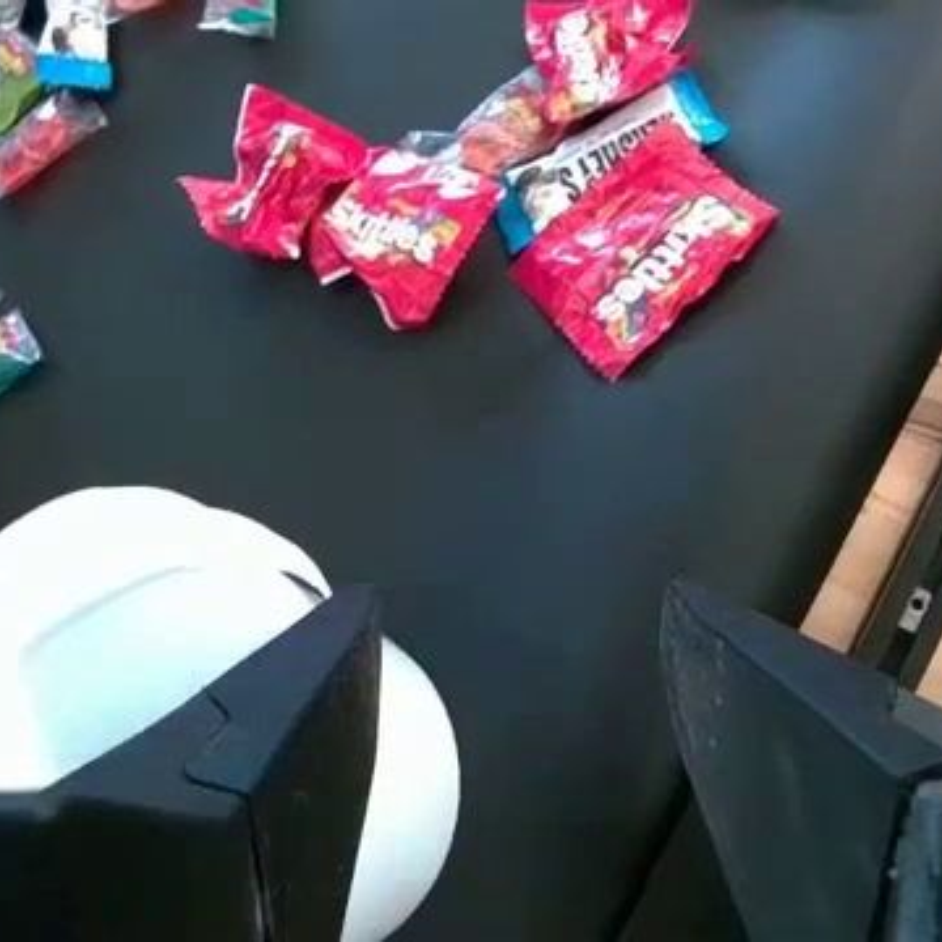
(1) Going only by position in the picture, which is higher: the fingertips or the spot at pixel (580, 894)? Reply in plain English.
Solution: The fingertips are higher in the picture.
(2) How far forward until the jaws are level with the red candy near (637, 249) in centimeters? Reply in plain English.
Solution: That'd be 22.5 cm.
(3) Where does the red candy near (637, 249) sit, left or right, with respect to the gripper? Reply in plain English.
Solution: My answer: right.
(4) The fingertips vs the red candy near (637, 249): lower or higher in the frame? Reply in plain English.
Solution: The fingertips are lower in the frame.
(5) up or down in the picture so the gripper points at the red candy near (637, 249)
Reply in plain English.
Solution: Move up in the image.
